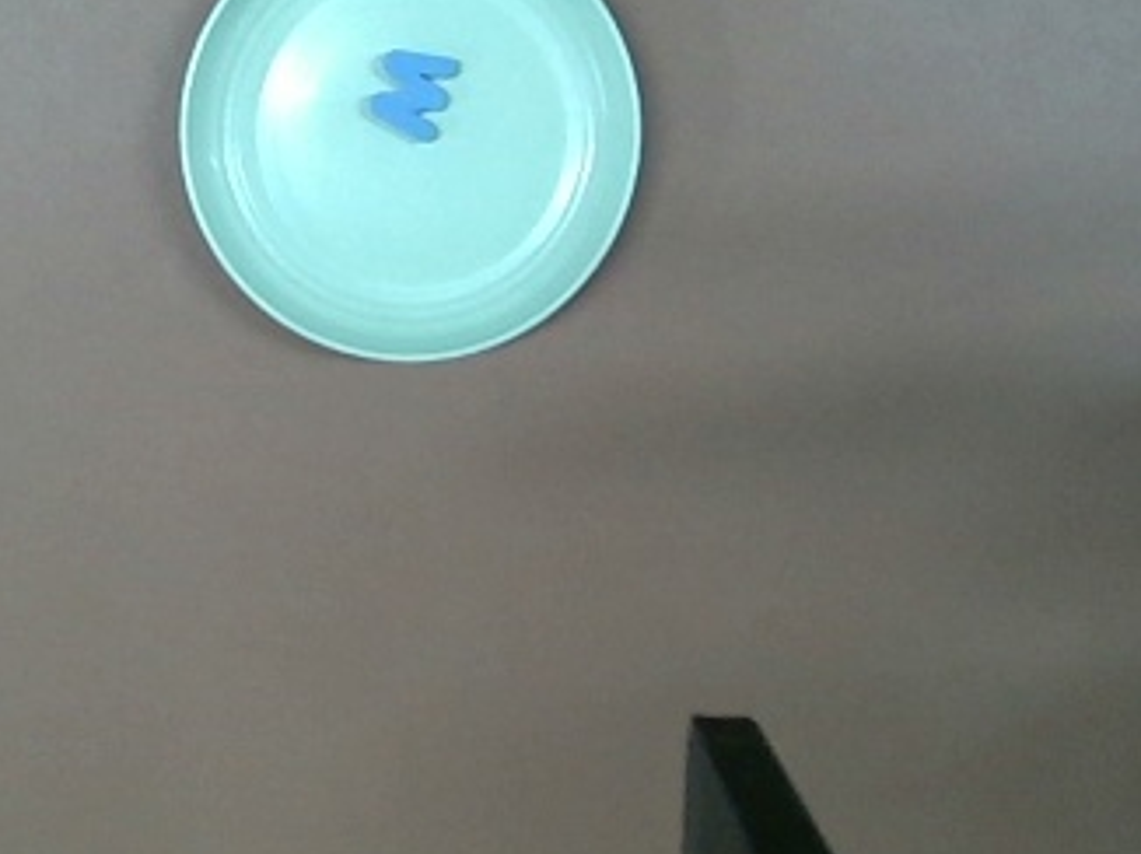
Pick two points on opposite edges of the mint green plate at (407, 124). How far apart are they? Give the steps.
Real size ≈ 19.8 cm
Edge pixels: (183, 129), (638, 129)
Apparent size = 638 - 183 = 455 px
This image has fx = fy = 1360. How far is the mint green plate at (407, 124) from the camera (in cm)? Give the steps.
Depth = focal length × real size / apparent size = 1360 × 19.8 / 455 = 59.2 cm
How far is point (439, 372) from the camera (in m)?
0.624
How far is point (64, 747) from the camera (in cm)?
64.7
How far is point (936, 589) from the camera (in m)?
0.635
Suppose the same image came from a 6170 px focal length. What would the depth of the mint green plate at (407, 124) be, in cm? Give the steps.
Depth = focal length × real size / apparent size = 6170 × 19.8 / 455 = 268.5 cm
